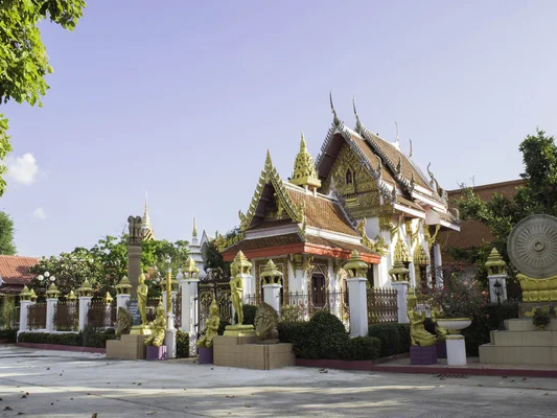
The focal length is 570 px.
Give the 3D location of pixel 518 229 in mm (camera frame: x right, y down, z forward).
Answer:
(4902, 416, 11609)

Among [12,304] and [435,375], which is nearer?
[435,375]

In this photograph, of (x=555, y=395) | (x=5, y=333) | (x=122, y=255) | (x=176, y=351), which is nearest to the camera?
(x=555, y=395)

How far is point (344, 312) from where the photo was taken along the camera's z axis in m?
16.7

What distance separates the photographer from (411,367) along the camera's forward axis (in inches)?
415

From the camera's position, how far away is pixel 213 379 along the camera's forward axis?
9.74 meters

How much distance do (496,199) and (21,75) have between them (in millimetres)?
15387

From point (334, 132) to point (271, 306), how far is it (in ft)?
37.5

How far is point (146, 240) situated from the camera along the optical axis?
38.6m

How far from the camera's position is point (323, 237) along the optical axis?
56.7ft

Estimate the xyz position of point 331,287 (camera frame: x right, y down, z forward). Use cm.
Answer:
(166, 246, 1773)

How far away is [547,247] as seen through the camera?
1127cm

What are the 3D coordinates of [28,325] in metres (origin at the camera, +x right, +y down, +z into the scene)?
(-9.97, 4.65, 22.64)

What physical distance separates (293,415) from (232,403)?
1100 millimetres

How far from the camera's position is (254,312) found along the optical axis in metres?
12.6

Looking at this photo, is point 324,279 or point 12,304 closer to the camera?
point 324,279

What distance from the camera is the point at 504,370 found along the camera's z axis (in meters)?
9.61

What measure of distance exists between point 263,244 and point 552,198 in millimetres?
8616

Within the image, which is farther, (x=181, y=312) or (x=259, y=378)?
(x=181, y=312)

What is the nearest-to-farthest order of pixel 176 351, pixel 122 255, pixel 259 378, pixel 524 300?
pixel 259 378 → pixel 524 300 → pixel 176 351 → pixel 122 255

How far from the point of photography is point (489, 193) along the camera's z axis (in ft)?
90.3

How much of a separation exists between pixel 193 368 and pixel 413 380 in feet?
15.2

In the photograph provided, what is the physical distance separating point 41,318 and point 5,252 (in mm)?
26569
